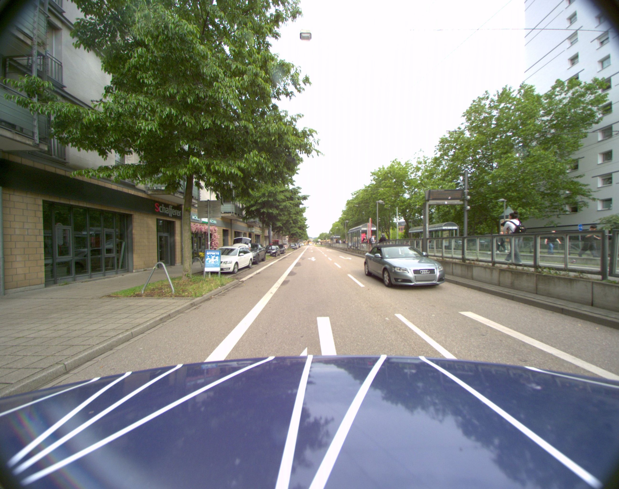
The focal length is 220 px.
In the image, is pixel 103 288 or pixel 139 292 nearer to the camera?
pixel 139 292

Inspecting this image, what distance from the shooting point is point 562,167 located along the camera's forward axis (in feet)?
80.0

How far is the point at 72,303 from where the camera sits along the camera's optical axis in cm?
604

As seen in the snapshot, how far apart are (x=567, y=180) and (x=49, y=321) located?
44557mm

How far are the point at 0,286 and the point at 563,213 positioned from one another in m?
49.5

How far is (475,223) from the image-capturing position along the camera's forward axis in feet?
130

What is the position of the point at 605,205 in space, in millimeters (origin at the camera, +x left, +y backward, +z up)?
(-34907, -25752, 4914)

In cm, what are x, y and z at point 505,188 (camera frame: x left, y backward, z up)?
(-2673, -2979, 806)

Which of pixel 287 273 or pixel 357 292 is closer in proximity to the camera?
pixel 357 292

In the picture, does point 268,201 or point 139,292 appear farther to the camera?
point 268,201

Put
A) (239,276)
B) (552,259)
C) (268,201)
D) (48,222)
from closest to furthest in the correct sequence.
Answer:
(48,222) → (239,276) → (552,259) → (268,201)

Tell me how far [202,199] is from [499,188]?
32656mm

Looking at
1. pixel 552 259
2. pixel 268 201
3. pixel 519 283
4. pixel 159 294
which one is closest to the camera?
pixel 519 283

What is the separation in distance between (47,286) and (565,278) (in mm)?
15075

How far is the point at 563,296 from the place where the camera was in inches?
179

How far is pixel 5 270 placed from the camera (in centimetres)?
637

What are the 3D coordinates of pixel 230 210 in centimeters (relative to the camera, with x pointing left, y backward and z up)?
(791, -2130, 360)

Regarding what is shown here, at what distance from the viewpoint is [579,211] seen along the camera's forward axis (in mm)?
27833

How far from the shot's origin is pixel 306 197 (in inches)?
926

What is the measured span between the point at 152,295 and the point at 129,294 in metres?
0.89

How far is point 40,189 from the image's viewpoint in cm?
710

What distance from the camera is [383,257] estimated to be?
9061 mm

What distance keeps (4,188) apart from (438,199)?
15.2 meters
